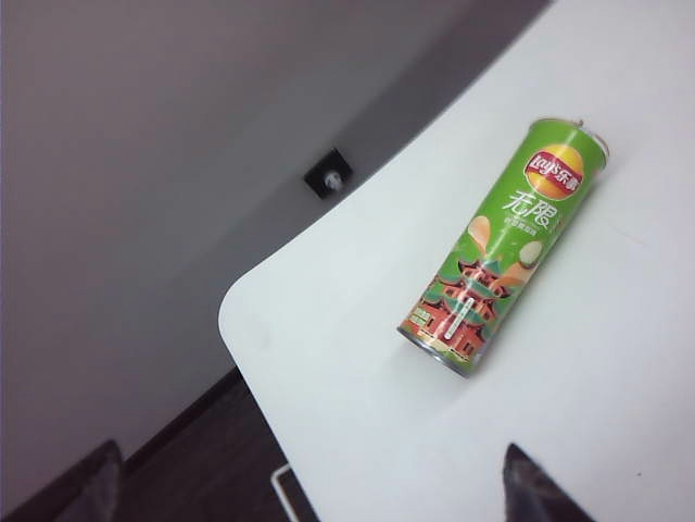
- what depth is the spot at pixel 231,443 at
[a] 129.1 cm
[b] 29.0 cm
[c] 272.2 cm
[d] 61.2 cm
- [a]
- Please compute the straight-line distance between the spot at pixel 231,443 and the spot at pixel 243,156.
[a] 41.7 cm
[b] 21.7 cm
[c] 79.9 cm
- [c]
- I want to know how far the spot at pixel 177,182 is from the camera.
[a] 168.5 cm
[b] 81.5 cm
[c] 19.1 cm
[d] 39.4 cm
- [b]
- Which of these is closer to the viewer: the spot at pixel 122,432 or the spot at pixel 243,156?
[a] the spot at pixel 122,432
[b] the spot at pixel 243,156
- [b]
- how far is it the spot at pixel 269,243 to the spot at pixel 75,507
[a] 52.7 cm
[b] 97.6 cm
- [b]
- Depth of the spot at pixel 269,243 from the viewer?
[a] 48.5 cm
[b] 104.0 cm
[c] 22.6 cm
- [b]
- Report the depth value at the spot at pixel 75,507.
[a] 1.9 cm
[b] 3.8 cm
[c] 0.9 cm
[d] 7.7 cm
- [d]
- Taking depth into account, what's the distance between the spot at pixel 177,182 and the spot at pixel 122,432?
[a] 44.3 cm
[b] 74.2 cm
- [b]
